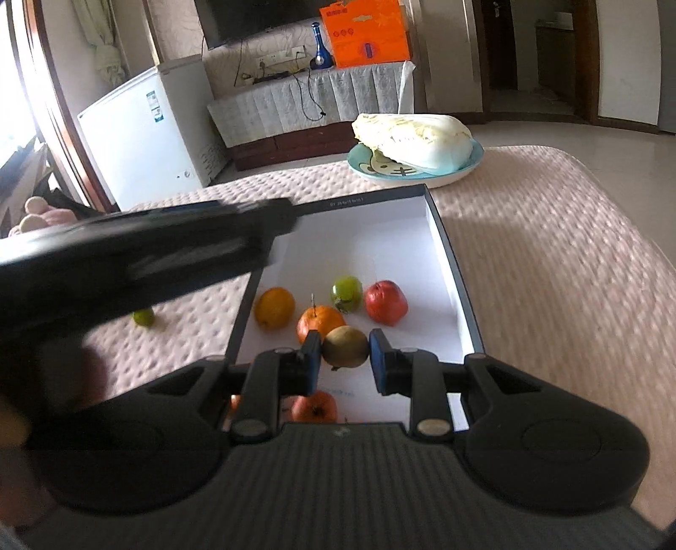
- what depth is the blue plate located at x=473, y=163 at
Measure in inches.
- The camera is 14.9 in from the blue plate located at x=473, y=163.
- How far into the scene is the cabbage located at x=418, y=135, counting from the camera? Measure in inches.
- I'd say 15.0 in.
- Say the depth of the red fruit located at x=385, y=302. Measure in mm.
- Maybe 231 mm.
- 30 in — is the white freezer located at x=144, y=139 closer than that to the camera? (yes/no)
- no
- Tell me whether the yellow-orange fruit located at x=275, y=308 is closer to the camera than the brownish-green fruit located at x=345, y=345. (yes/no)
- no
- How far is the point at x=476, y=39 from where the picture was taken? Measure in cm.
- Roughly 148.2 cm from the viewpoint.
